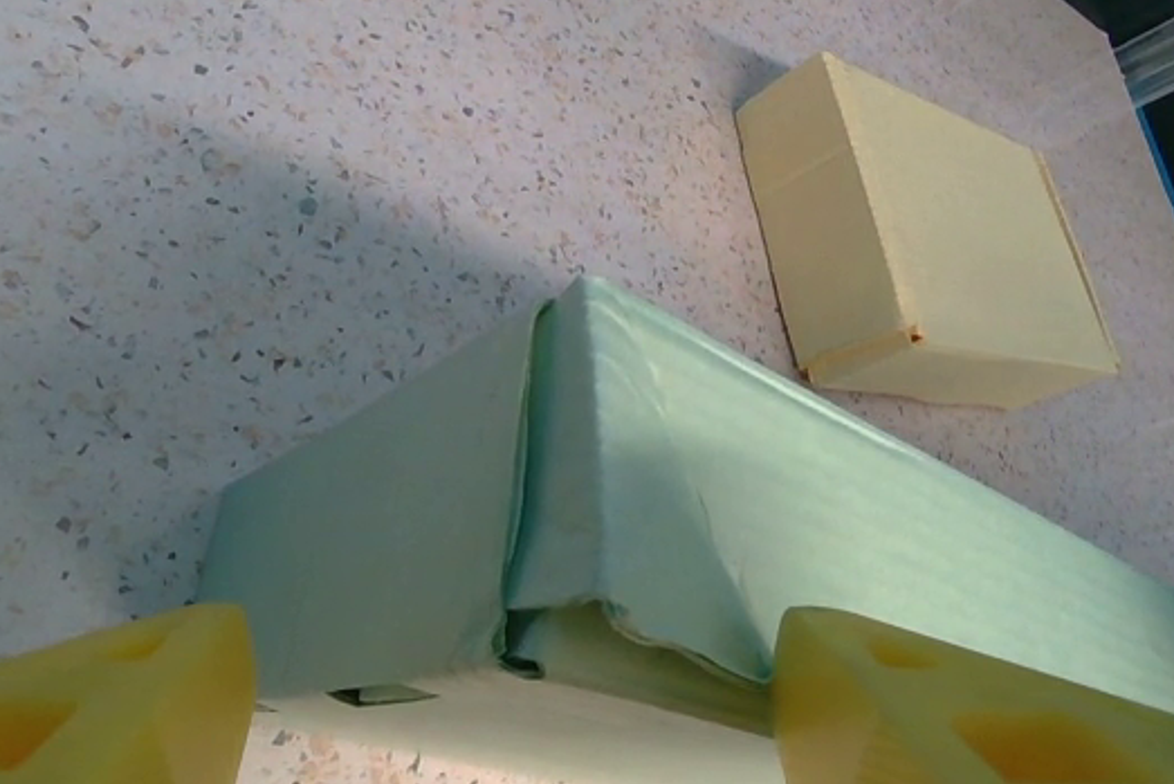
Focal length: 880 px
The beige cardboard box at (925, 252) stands 43mm high.
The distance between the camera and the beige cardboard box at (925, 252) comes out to 280mm.
